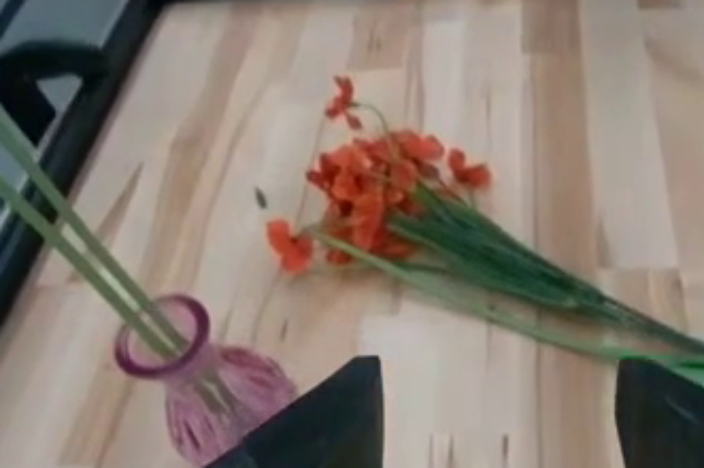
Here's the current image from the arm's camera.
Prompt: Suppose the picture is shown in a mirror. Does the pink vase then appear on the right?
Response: Yes

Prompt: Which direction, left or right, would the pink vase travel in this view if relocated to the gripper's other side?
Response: Right

